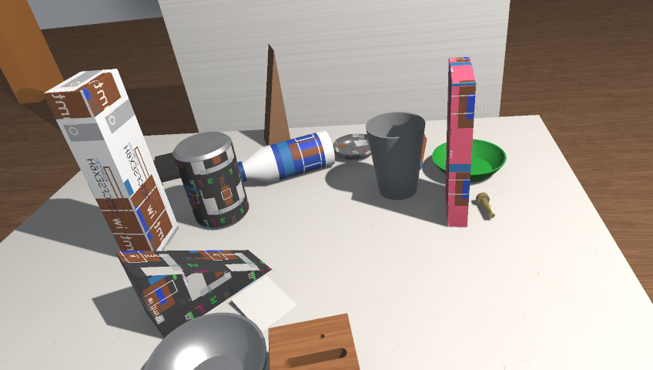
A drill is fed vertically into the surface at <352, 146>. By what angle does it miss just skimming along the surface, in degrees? 89
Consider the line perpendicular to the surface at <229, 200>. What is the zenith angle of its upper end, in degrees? 90
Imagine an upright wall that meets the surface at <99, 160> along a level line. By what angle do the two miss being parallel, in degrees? 0
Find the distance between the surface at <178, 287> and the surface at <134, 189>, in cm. 14
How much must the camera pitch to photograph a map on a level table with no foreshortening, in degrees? 57
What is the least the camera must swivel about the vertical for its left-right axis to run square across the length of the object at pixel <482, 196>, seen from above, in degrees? 4
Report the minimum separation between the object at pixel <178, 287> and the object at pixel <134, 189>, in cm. 7
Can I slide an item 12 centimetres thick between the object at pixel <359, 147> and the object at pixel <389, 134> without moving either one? No
